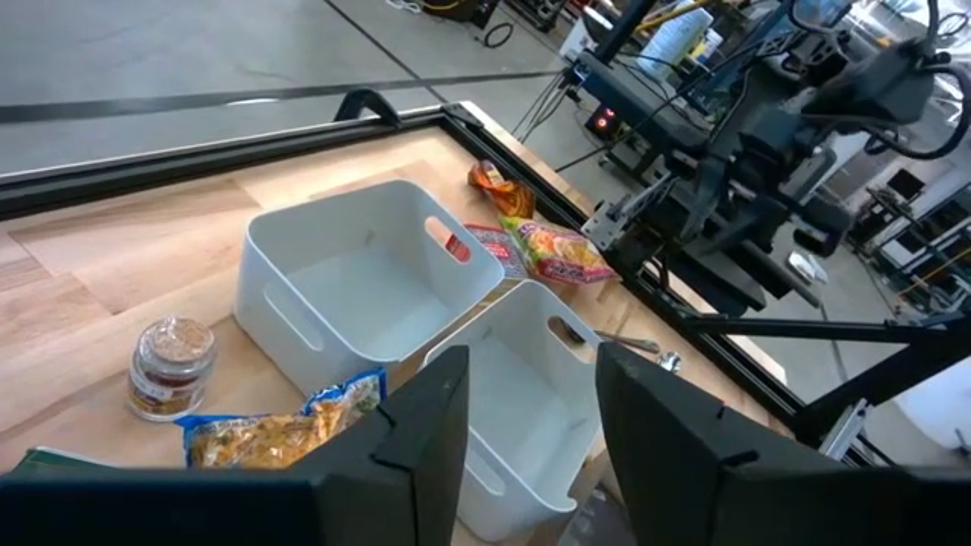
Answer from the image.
Q: Which way, right or left, should you tell someone standing in front of the camera and facing it to turn so the packet at pixel (228, 440) is straight ahead?
A: right
Q: Judging by the camera image, is 'the gripper is not to the left of the jar' true or false?
A: true
Q: In normalised coordinates running from -1 at the left edge to +1 at the right edge, is the packet at pixel (228, 440)'s horizontal coordinate negative or positive?
A: negative
Q: After a left-right mirror of this image, would the jar sit in the left or right half?
A: right
